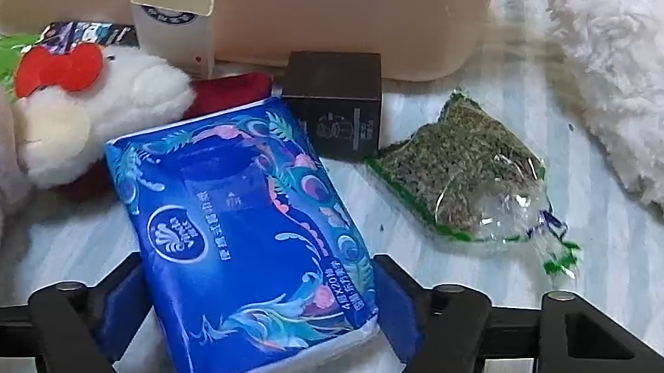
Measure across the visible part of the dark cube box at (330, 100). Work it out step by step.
Real size ~ 4.4 cm
Opposite edges: (329, 157), (332, 52)
Size in the image = sqrt((332 - 329)**2 + (157 - 52)**2) = 105 px
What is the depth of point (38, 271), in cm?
17.7
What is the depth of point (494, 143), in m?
0.185
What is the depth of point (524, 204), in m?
0.167
